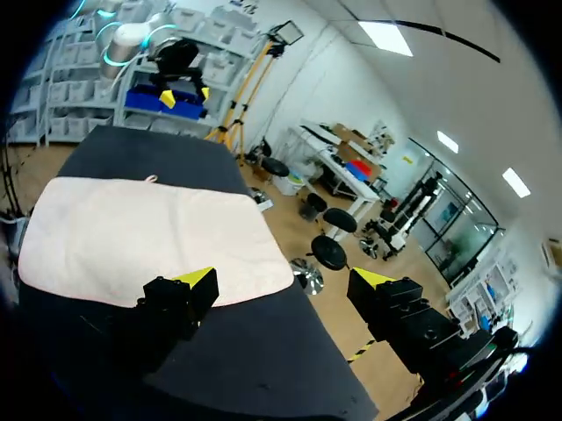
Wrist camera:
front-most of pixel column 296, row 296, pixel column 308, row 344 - pixel column 308, row 344
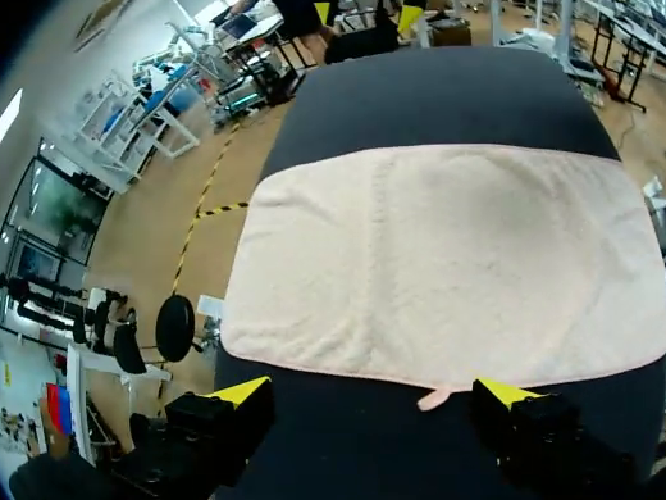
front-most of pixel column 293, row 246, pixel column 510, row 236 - pixel column 510, row 236
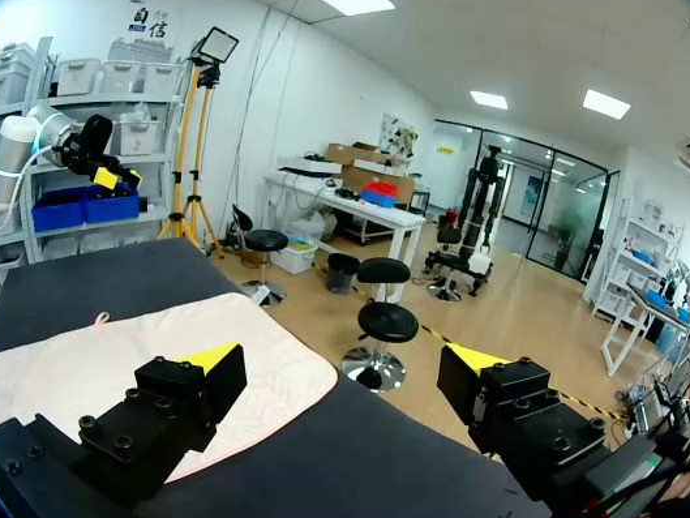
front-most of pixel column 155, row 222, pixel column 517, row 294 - pixel column 155, row 222
